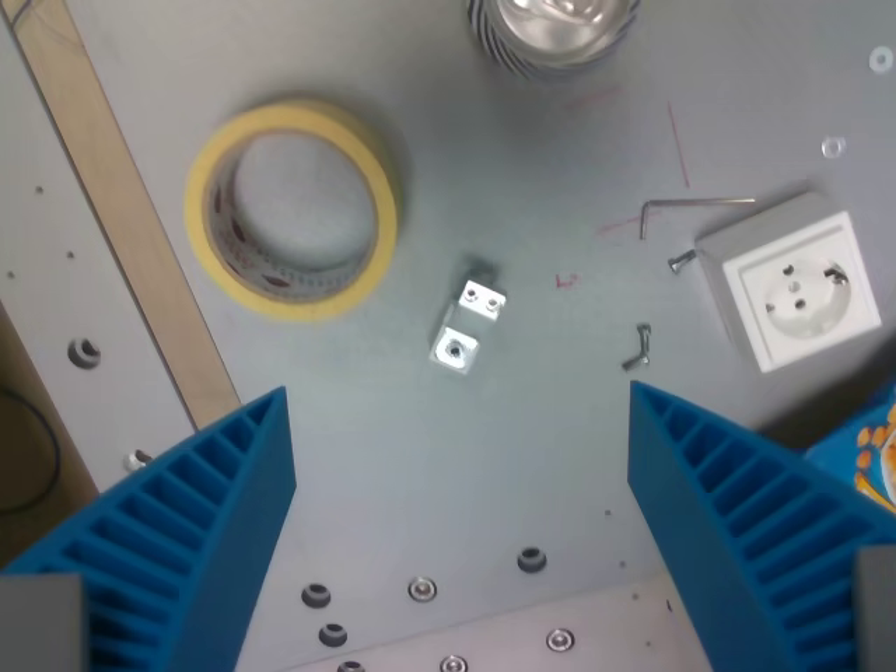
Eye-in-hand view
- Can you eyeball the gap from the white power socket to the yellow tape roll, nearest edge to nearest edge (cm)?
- 15.6 cm.
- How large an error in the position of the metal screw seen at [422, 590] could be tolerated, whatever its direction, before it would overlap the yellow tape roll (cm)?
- 19.5 cm.
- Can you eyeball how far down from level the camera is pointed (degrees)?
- 71 degrees.
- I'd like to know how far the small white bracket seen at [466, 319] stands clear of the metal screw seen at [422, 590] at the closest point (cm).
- 14.9 cm.
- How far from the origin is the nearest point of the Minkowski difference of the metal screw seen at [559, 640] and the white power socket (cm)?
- 21.3 cm.
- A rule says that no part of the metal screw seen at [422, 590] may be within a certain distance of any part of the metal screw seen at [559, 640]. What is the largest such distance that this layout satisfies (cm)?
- 7.6 cm.
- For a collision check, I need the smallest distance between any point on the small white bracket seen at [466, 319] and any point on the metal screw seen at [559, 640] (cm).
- 19.1 cm.
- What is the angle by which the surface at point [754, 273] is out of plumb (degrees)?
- 85 degrees.
